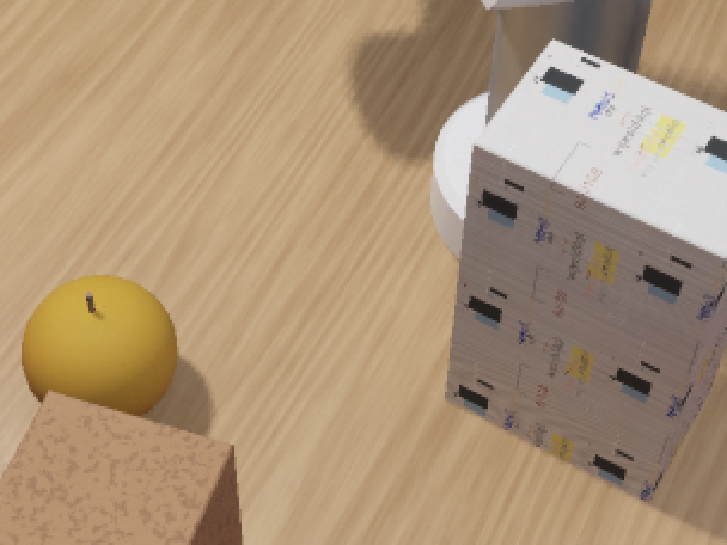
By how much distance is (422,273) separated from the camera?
26.35 inches

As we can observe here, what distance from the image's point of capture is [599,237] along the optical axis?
19.84 inches

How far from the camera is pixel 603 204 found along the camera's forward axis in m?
0.491

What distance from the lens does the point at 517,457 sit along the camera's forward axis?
2.016 feet

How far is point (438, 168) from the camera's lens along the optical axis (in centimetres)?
66.3

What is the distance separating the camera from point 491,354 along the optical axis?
58.8 centimetres
